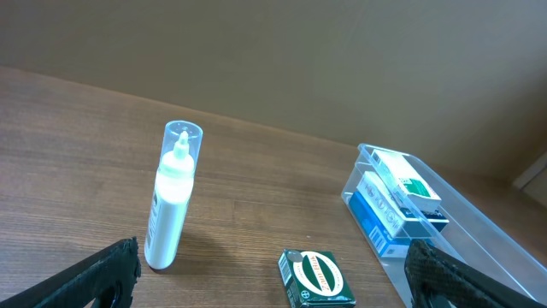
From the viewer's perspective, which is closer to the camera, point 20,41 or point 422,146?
point 20,41

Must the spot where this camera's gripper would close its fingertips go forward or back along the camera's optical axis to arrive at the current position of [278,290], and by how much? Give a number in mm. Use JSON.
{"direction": "forward", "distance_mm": 191}

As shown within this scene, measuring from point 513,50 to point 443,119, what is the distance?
0.669 ft

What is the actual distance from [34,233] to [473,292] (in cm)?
33.1

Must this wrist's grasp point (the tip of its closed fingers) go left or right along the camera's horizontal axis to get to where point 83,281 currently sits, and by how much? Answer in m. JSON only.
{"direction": "left", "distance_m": 0.047}

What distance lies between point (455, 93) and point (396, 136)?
17.1 centimetres

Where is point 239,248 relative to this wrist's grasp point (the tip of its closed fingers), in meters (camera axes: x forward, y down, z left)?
(0.222, 0.074, 0.039)

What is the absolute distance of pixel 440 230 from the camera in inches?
14.93

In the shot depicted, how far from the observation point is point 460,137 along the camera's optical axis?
0.759 metres

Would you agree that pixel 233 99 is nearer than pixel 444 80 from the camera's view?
Yes

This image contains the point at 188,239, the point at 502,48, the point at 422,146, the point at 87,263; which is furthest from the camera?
the point at 422,146

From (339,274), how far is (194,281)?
0.151 meters

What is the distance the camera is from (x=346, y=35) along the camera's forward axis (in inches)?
21.98

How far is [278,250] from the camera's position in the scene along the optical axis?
0.333 m

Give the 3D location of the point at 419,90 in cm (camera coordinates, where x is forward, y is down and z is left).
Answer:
(65.5, -15.3, -34.4)

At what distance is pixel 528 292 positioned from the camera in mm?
309

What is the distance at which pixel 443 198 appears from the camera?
0.425 metres

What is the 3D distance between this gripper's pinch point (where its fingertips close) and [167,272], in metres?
0.212

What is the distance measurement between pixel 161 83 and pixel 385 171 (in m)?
0.447

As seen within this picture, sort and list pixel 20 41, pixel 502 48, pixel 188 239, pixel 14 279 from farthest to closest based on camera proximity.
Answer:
pixel 502 48
pixel 20 41
pixel 188 239
pixel 14 279

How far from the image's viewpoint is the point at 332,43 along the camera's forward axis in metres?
0.563

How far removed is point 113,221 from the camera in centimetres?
29.2

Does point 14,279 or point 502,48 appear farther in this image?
point 502,48

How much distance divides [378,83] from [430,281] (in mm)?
612

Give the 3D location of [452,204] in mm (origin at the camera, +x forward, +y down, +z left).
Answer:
(409, 73, -265)

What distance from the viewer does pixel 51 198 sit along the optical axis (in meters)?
0.292

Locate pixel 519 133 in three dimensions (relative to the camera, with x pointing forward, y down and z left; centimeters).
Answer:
(78.5, -6.2, -70.1)
